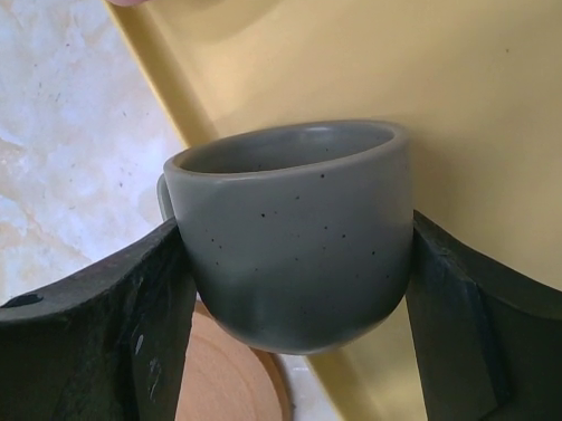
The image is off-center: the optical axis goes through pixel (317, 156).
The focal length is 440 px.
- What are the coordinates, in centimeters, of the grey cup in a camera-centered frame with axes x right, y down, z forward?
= (-0.5, 1.2, 9.1)
